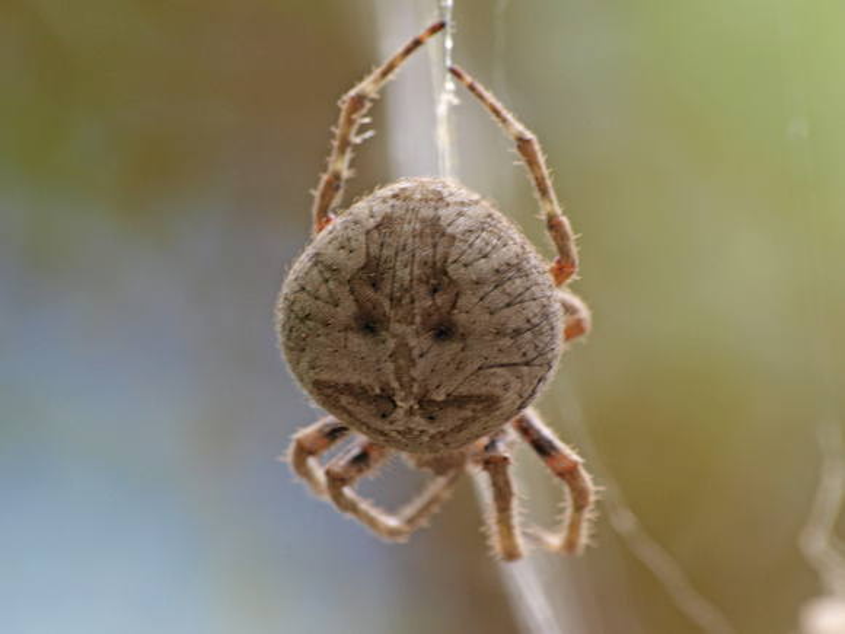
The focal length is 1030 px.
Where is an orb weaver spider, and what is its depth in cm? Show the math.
Position in the image: (429, 333)
Opposite edges: (394, 57), (494, 551)
Span in pixels = sqrt((494 - 394)^2 + (551 - 57)^2) = 504 px
Physical span ≈ 2.6 cm
Depth = focal length * physical span / span in pixels = 1030 * 2.6 / 504 = 5.3 cm
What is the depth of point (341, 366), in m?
0.05
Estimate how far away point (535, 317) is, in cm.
5.3
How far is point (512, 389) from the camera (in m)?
0.05
